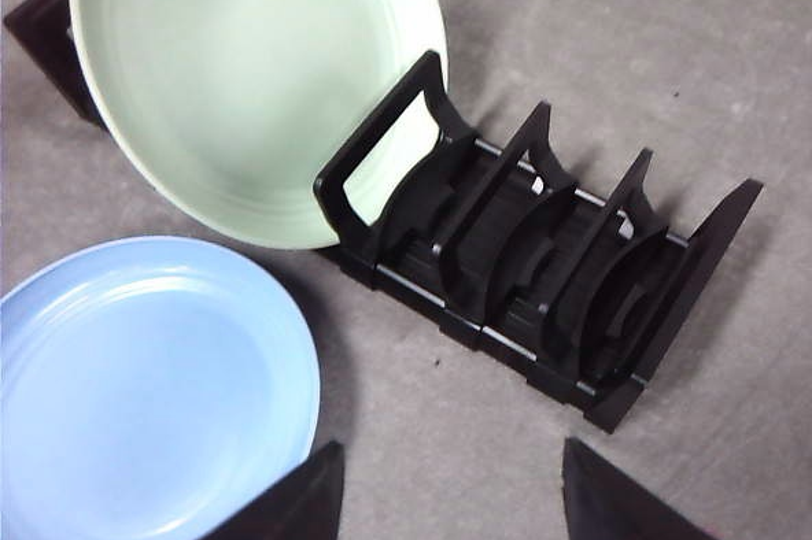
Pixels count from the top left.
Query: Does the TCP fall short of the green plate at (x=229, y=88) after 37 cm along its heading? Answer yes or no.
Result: No.
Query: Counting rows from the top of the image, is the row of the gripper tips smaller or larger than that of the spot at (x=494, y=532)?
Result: Smaller.
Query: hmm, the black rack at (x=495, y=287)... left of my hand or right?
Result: Right.
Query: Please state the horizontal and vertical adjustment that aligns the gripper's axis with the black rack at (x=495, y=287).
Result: 2.4 cm right / 3.4 cm down.
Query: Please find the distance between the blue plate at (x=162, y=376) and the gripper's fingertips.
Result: 26.4 cm.
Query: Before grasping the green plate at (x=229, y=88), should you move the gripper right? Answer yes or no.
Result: No.
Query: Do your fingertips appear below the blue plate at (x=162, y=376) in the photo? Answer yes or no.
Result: Yes.
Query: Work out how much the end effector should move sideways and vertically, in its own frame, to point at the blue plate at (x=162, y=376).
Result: 15.6 cm left / 8.2 cm down.
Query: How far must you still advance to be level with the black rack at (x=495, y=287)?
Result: 20.6 cm.
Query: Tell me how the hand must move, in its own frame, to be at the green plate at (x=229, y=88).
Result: 11.1 cm left / 6.4 cm up / 22.9 cm forward.
